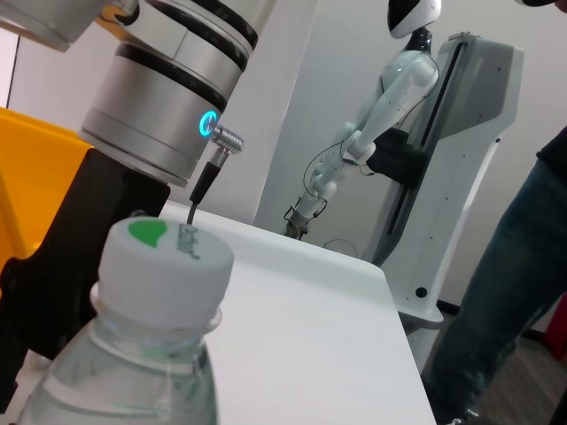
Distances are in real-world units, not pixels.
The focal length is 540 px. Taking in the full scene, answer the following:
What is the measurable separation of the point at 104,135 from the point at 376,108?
5.640ft

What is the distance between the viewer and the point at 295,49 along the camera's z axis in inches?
31.20

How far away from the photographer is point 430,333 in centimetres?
214.1

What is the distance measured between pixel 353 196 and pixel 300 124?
17.05 inches

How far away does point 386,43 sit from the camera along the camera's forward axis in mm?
2490

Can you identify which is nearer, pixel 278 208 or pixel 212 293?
pixel 212 293

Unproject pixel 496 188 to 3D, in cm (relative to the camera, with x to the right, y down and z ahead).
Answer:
(110.5, -13.6, 274.7)

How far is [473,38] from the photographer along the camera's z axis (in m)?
1.89

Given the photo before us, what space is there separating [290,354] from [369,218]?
2.15 metres

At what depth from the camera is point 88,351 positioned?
0.444 ft

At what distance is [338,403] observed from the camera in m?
0.42

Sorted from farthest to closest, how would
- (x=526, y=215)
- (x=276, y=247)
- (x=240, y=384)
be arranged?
(x=526, y=215)
(x=276, y=247)
(x=240, y=384)

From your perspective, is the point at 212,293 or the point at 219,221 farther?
the point at 219,221

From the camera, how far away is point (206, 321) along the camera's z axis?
0.14m

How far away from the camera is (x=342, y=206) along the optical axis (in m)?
2.57

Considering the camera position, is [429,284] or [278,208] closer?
[429,284]

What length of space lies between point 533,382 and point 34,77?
2.51m

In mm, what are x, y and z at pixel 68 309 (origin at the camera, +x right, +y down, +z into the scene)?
(-107, 48, 278)

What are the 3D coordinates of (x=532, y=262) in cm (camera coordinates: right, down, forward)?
(58.4, 10.9, 124.8)

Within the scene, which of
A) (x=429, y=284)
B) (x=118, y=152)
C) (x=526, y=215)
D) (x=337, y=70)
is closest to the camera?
(x=118, y=152)

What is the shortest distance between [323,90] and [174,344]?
251.8 cm

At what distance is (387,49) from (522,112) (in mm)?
741

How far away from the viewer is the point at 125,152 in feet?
0.92
